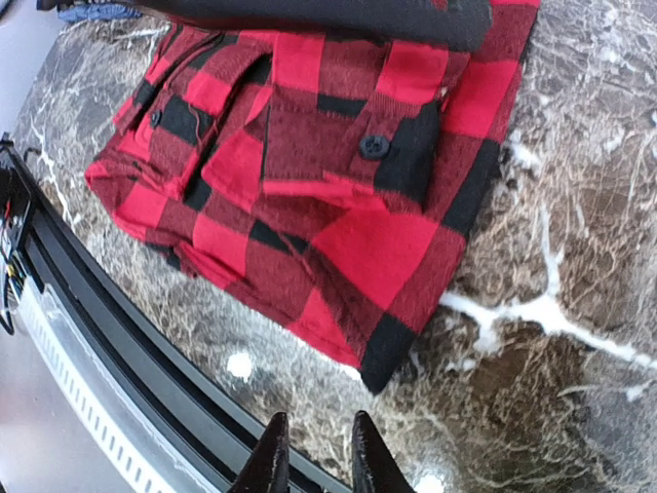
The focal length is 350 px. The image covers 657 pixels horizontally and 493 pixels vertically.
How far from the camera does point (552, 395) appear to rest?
0.368ft

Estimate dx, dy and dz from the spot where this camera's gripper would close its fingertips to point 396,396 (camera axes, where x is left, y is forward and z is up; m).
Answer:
(-0.032, 0.044, -0.012)

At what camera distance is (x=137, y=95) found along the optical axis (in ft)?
0.703

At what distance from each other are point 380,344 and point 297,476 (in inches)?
2.81

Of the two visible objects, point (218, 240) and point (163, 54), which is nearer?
point (218, 240)

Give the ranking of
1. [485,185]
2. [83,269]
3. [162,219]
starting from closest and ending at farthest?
1. [485,185]
2. [162,219]
3. [83,269]

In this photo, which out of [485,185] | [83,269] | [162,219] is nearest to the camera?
[485,185]

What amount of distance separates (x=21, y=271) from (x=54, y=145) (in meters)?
0.143

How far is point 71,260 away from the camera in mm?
246

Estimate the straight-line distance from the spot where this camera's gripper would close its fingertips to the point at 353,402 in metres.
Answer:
0.056

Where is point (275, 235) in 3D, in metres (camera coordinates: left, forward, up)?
(0.019, 0.155, 0.005)

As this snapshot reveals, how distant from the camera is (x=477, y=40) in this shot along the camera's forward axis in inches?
3.14

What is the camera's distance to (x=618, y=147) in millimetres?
112

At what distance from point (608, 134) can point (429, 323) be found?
0.390 ft

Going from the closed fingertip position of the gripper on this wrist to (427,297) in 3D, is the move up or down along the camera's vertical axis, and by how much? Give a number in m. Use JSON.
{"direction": "up", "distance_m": 0.033}

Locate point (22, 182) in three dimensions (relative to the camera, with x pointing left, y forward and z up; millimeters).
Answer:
(354, 310, 77)

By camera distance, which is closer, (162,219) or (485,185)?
(485,185)

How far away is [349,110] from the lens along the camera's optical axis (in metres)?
0.151

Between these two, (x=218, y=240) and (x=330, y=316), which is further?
(x=218, y=240)

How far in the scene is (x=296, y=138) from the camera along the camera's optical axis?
14.4 centimetres

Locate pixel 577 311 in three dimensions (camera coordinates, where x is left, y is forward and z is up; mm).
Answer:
(-104, 114, -26)

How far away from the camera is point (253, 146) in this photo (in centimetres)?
16.8

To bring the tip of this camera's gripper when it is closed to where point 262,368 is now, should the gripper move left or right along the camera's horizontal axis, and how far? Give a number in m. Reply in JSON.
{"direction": "left", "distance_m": 0.028}

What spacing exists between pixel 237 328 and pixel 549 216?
154 millimetres

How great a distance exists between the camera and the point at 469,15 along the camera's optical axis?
7.4cm

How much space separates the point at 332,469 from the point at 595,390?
4.82 inches

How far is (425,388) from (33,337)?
1.158ft
